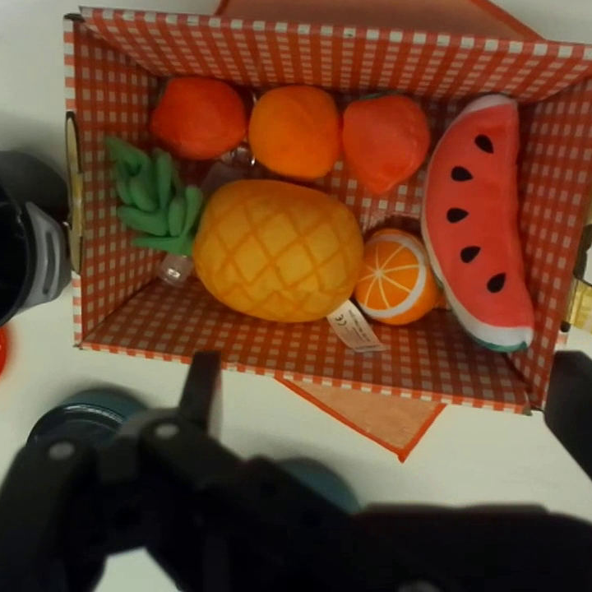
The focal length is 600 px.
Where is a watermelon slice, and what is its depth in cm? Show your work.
Location: (479, 221)
Edge pixels: (465, 107), (483, 346)
Span in pixels = sqrt((483 - 465)^2 + (346 - 107)^2) = 240 px
Actual span: about 13.1 cm
Depth = focal length * actual span / span in pixels = 600 * 13.1 / 240 = 32.8 cm
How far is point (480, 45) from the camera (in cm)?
27.2
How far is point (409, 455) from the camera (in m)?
0.45
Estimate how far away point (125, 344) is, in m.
0.35
